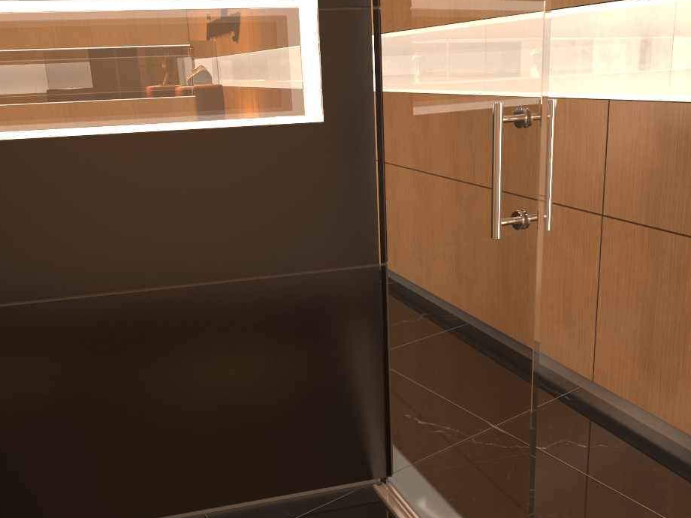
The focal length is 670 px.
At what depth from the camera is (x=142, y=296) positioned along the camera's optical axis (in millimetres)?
2253

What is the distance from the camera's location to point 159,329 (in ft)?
7.53

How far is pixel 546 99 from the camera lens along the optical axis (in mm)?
1467

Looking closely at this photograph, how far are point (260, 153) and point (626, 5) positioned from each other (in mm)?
1671

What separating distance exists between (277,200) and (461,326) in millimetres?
770

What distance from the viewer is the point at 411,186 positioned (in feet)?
6.85

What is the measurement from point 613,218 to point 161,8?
2066 millimetres

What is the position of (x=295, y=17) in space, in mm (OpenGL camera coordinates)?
(-160, 774, -2128)

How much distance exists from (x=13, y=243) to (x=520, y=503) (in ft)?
5.59

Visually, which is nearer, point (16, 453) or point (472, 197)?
point (472, 197)

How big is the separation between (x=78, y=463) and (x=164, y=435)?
0.30 meters

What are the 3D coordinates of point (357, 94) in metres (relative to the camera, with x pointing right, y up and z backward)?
(0.04, 0.55, -2.23)

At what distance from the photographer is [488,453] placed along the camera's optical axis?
190 cm

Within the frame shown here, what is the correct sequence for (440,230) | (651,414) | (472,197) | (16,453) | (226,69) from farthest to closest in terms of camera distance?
(651,414) > (16,453) > (226,69) > (440,230) > (472,197)

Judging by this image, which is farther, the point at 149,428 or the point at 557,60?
the point at 557,60

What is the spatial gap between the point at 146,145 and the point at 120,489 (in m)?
1.24

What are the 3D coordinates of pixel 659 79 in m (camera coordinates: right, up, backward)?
(1.25, 0.71, -2.61)

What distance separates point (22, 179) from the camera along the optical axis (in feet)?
6.82

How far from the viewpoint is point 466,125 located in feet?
5.75

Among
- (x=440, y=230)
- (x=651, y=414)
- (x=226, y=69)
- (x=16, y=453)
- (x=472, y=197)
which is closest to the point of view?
(x=472, y=197)

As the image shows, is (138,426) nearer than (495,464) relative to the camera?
No

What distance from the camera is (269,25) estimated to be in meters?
2.12

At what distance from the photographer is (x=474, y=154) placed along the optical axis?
174 centimetres
